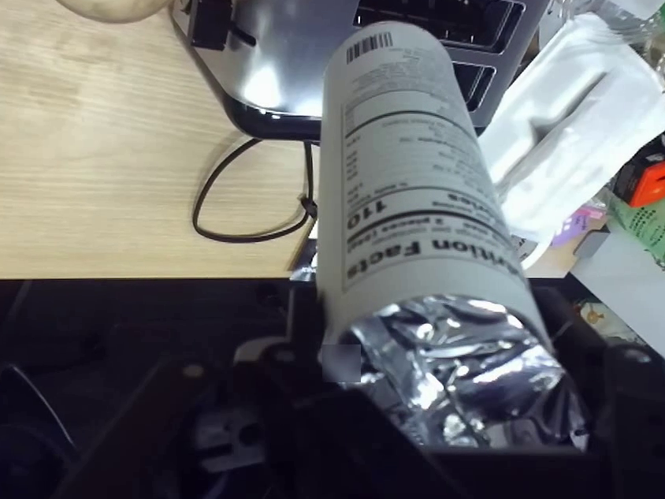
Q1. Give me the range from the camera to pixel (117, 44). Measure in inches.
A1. 19.2 inches

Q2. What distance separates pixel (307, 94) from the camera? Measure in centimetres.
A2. 38.8 centimetres

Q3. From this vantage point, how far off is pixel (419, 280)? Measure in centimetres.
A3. 14.0 centimetres

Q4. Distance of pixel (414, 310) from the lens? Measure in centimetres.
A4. 13.8 centimetres

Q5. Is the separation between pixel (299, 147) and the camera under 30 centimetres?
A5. no

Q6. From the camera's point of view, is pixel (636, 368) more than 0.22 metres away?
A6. no

